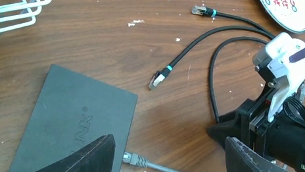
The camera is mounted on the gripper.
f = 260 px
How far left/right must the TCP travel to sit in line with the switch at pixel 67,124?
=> About 4 inches to the left, I think.
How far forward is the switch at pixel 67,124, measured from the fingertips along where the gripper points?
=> 3 inches.
